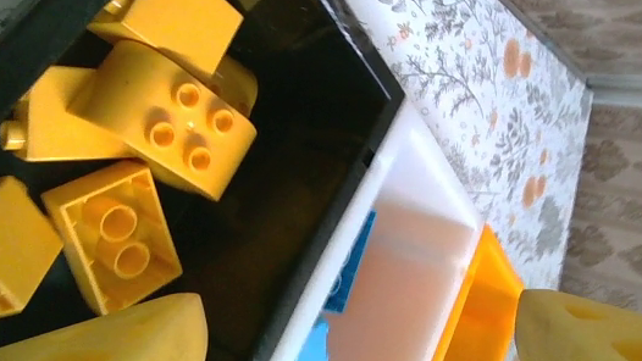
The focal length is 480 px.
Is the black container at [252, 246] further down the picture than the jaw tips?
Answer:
No.
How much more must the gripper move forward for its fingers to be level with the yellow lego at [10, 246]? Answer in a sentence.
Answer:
Along where the gripper points, the separation between its tips and the yellow lego at [10, 246] is 4.4 centimetres.
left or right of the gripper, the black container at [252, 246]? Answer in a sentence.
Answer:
The side of the gripper that the black container at [252, 246] is on is the left.
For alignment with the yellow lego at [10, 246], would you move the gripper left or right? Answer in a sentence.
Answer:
Compared with the jaws, the yellow lego at [10, 246] is off to the left.
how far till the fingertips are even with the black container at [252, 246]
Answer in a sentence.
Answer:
Along the gripper's pointing direction, the black container at [252, 246] lies ahead of the fingertips by 8.2 centimetres.
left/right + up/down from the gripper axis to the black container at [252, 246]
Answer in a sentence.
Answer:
Aligning the claw with the black container at [252, 246] in the gripper frame takes 4.2 centimetres to the left and 5.0 centimetres down.
